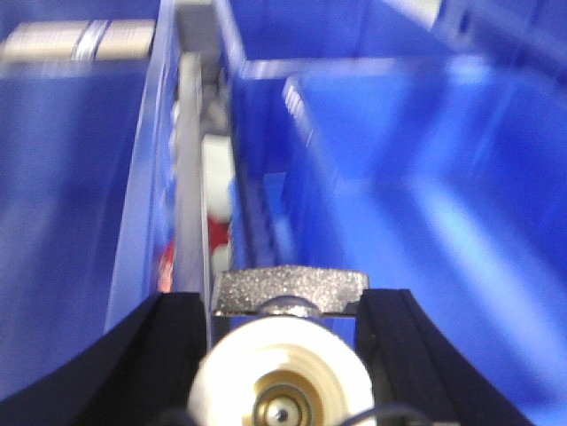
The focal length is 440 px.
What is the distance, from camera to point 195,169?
0.584m

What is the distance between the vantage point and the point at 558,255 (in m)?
0.502

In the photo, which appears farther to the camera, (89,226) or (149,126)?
(89,226)

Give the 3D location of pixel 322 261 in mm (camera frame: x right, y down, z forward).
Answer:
(44, 60, 386)

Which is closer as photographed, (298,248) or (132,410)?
(132,410)

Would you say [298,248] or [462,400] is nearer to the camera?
[462,400]

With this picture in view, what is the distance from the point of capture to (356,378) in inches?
3.98

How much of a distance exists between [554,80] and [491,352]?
1.374 ft

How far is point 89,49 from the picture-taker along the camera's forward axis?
73.9cm

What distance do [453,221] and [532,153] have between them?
4.86 inches

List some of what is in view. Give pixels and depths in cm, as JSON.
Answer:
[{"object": "valve", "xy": [285, 377], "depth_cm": 10.6}]

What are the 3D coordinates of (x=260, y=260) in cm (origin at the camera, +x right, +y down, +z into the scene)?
(-1.5, 7.6, 50.0)

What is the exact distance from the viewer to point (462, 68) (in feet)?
1.768

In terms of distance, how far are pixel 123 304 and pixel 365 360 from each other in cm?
14.5

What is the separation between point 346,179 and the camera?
606 mm

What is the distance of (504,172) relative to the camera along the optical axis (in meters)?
0.587

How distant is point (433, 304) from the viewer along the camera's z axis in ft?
1.519
